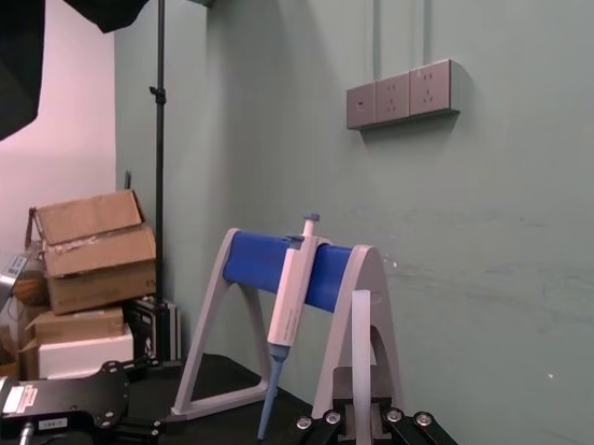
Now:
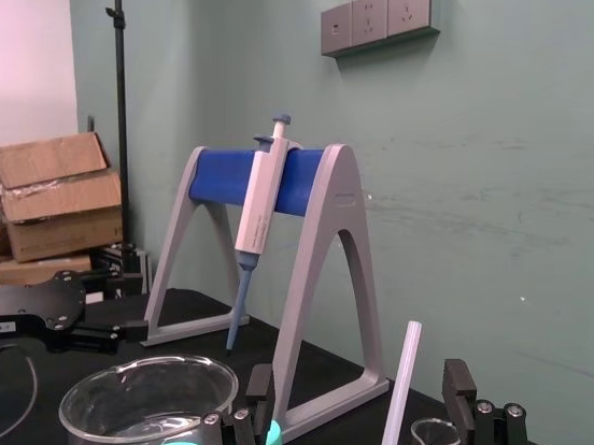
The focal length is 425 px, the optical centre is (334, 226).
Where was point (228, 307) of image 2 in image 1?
[257, 378]
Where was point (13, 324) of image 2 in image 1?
[65, 420]
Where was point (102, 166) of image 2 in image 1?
[138, 221]
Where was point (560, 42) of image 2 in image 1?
[575, 127]
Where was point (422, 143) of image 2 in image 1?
[445, 216]
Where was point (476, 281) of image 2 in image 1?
[502, 354]
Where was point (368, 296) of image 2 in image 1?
[394, 385]
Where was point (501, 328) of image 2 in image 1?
[530, 404]
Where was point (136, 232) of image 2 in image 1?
[166, 284]
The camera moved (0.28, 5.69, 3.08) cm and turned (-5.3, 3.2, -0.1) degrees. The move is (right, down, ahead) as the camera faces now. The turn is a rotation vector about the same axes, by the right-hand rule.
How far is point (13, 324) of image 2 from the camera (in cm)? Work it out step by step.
Match in image 1: (65, 420)
Lens distortion: small
Corrected for the turn = (65, 420) rotated by (5.3, -3.2, 0.1) degrees = (41, 380)
Disparity in y = 380 - 324 = 56 px
Pixels from centre = 380 - 226 = 154 px
Depth = (focal length × move down - pixels from centre × move ahead) / disparity = (425 × 5.69 - 154 × 3.08) / 56 = (2418.25 - 474.32) / 56 = 1943.93 / 56 = 34.7 cm
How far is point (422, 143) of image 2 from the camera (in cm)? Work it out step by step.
Match in image 1: (445, 216)
Lens distortion: small
Corrected for the turn = (445, 216) rotated by (5.3, -3.2, 0.1) degrees = (421, 177)
Disparity in y = 177 - 143 = 34 px
Pixels from centre = 177 - 226 = -49 px
Depth = (focal length × move down - pixels from centre × move ahead) / disparity = (425 × 5.69 - (-49) × 3.08) / 34 = (2418.25 - (-150.92)) / 34 = 2569.17 / 34 = 75.6 cm
